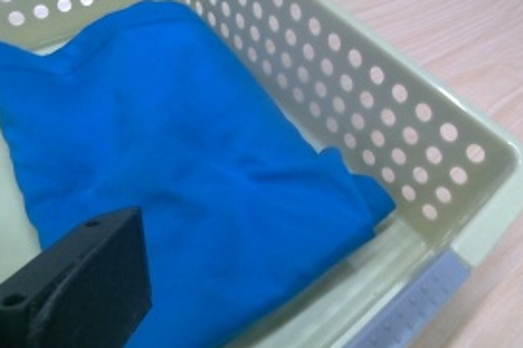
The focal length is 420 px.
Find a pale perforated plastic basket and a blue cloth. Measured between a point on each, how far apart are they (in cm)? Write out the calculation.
Pale perforated plastic basket: pixel (370, 106), depth ~ 21.6 cm
Blue cloth: pixel (145, 125), depth ~ 21.8 cm
Gap across the image ~ 11.8 cm
Depth gap = 21.8 - 21.6 = 0.2 cm
Distance = sqrt(gap across the image**2 + depth gap**2) = sqrt(11.8**2 + 0.2**2) = 11.8 cm
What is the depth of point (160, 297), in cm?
17.7
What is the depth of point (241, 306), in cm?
17.6
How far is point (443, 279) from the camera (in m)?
0.130
